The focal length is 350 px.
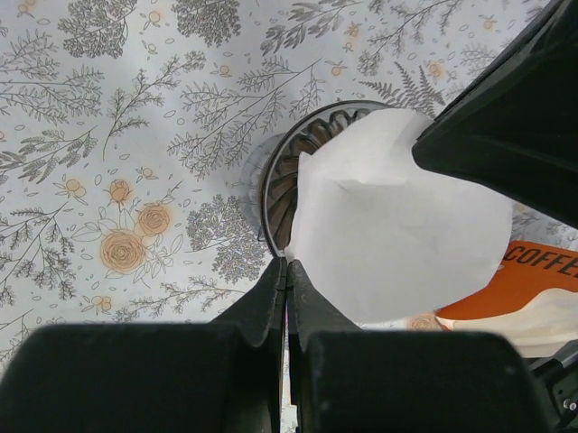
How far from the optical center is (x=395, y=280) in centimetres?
16.9

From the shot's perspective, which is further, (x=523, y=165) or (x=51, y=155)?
(x=51, y=155)

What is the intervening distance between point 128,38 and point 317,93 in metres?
0.175

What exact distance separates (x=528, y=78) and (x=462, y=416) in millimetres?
102

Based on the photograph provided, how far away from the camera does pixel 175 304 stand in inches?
13.37

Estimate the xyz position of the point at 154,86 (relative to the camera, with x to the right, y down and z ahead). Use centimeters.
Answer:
(-12.1, -11.9, 31.2)

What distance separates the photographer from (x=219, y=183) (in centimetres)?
33.4

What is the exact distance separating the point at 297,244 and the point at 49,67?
285mm

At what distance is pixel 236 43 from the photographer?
321 millimetres

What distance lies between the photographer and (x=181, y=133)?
321mm

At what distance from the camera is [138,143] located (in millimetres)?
315

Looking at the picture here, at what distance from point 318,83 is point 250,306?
29.7 cm

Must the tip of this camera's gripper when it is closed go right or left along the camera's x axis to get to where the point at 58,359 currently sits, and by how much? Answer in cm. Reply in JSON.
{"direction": "left", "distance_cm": 1.9}

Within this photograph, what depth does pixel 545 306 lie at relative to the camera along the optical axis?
31.2cm

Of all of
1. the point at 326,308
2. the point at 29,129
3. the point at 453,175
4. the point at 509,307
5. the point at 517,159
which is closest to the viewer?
the point at 326,308

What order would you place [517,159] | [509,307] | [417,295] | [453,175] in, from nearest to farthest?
[517,159] < [453,175] < [417,295] < [509,307]

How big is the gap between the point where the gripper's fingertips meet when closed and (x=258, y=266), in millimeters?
206

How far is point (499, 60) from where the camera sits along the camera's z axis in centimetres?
11.5

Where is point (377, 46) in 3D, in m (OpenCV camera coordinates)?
(0.086, -0.173, 0.348)

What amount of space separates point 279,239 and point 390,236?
0.181 ft

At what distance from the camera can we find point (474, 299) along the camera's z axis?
1.211 ft

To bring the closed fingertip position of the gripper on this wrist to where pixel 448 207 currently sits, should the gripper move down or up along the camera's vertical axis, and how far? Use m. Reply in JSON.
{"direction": "up", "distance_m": 0.025}

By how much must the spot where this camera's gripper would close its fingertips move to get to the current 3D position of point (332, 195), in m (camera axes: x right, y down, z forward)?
(0.021, -0.030, 0.009)

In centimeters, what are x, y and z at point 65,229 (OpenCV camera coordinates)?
(-20.1, 0.9, 31.1)

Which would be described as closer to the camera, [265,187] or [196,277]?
[265,187]

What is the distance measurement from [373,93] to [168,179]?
218mm

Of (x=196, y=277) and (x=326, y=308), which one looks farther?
(x=196, y=277)
